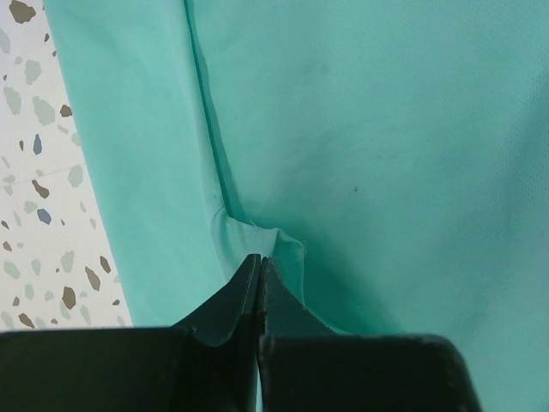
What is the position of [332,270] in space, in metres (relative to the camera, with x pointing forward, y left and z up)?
(0.191, -0.030, -0.035)

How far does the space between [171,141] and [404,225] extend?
14.8cm

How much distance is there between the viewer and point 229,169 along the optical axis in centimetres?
20.1

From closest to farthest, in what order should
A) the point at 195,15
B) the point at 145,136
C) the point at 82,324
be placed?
the point at 195,15
the point at 145,136
the point at 82,324

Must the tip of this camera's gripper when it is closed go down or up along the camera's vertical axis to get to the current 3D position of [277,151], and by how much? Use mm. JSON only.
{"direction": "up", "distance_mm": 57}

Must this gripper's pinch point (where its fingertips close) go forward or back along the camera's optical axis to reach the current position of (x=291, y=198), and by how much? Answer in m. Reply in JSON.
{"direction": "forward", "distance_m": 0.043}

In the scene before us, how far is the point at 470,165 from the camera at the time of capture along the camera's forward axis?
0.512 ft

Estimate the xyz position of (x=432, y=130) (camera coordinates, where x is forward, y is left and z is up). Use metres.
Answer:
(0.159, -0.073, 0.037)

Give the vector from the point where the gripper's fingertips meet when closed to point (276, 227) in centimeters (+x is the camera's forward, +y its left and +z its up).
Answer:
(5.0, -0.6, 1.3)

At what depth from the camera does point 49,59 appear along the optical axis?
23.2cm

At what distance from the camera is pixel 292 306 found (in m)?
0.088

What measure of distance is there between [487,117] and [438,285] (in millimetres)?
85

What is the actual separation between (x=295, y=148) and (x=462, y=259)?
0.103 m

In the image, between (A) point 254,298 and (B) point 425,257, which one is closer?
(A) point 254,298

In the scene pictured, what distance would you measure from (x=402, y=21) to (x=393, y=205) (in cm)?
8.7

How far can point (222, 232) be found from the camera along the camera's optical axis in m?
0.203

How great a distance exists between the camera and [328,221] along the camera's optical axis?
0.186 meters

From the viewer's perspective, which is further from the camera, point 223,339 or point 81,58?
point 81,58

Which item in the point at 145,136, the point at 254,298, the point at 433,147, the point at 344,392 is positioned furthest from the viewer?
the point at 145,136

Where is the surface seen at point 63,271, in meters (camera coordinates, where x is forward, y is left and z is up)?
(0.274, 0.179, -0.052)

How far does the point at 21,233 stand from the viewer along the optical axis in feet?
0.929

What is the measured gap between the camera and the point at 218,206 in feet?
0.669

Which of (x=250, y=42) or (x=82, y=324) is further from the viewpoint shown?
(x=82, y=324)

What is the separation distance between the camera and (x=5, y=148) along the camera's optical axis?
26.7 cm

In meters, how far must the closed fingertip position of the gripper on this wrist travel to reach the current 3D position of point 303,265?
0.051

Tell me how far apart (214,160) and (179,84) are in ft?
0.163

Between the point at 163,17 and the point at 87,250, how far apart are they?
0.178m
